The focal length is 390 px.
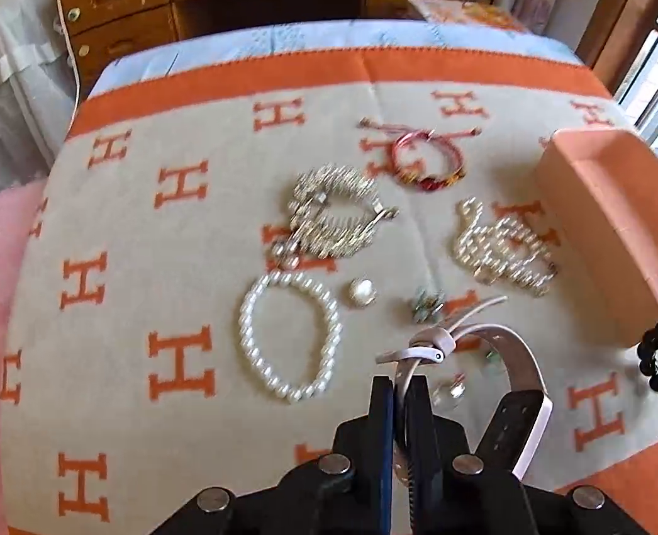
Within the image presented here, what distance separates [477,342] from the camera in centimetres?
22.6

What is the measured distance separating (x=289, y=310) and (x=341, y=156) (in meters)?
0.137

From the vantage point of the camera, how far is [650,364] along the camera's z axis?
0.191 metres

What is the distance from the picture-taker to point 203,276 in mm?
256

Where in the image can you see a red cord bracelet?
(428,160)

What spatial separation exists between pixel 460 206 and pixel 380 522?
252mm

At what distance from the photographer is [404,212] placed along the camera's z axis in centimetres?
27.7

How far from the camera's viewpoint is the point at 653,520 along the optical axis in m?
0.151

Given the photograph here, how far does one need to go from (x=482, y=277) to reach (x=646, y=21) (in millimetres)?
843

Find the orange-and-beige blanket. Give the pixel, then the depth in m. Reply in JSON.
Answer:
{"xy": [141, 305], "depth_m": 0.247}

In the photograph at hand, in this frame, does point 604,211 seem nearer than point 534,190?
Yes

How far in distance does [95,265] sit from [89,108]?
23.9cm

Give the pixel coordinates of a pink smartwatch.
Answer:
[512, 368]

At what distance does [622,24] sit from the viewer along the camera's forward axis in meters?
0.539

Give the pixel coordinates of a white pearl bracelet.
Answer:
(292,337)

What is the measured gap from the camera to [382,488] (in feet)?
0.231

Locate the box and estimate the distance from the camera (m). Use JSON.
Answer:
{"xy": [626, 216], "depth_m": 0.273}

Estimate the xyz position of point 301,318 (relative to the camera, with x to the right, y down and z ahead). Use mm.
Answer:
(-18, 31, 240)

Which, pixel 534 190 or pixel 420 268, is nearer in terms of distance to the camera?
pixel 420 268

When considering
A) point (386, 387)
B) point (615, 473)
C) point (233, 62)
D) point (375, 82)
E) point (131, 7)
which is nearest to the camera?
point (386, 387)

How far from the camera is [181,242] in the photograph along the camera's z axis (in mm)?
271

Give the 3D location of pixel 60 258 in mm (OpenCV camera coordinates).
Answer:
(-229, -11, 270)
